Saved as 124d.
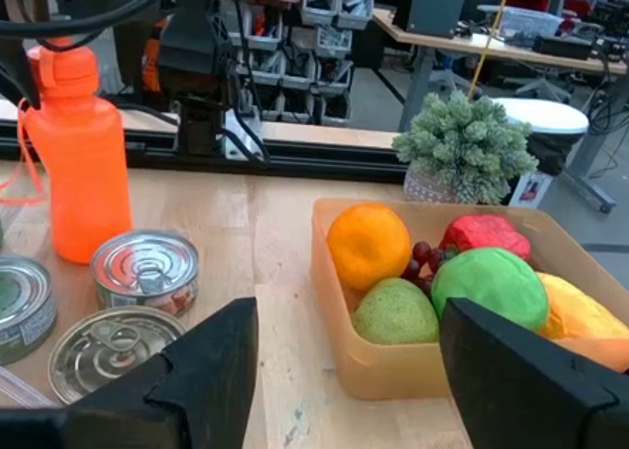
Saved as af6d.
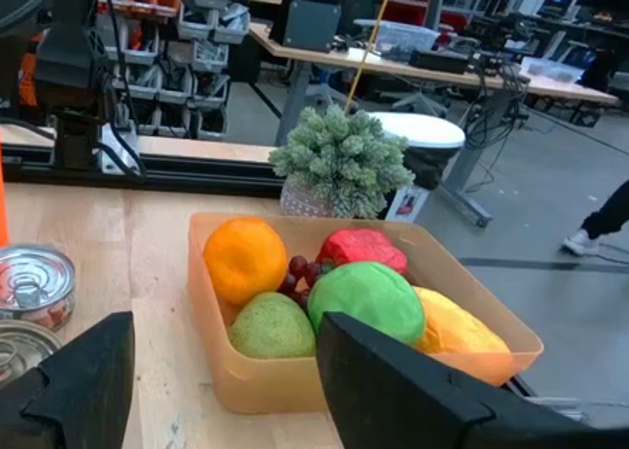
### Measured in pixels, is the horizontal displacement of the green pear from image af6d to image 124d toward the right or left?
right

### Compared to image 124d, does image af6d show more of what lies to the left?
no

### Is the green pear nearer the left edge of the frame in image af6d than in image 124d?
yes

